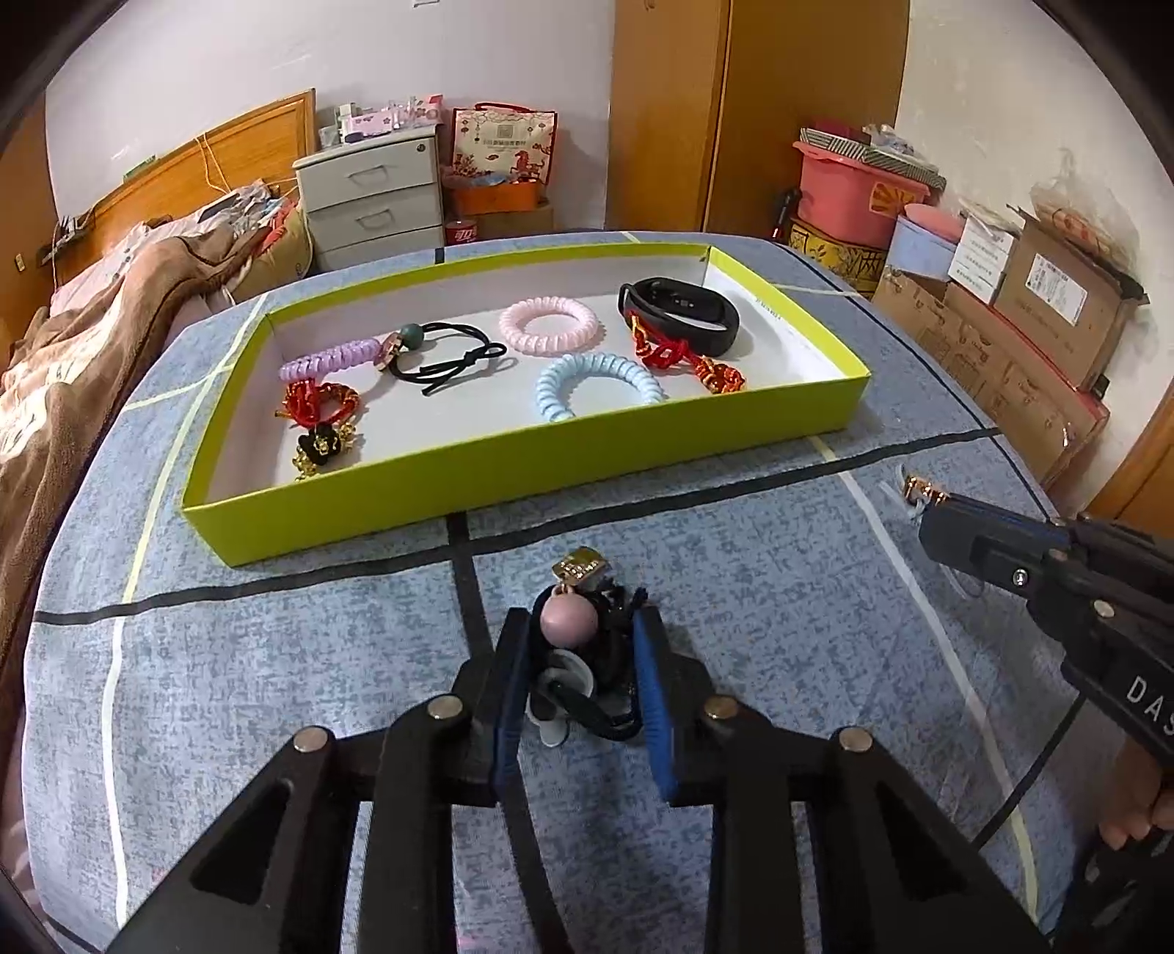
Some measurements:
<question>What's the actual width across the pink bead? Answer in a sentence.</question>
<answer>Measured across, the pink bead comes to 0.015m.</answer>
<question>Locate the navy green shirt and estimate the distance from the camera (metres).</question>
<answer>This photo doesn't show any navy green shirt.</answer>
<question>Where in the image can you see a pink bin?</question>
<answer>(852, 195)</answer>
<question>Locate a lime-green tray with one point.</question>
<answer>(514, 470)</answer>
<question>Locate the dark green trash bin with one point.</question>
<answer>I can't find the dark green trash bin in this picture.</answer>
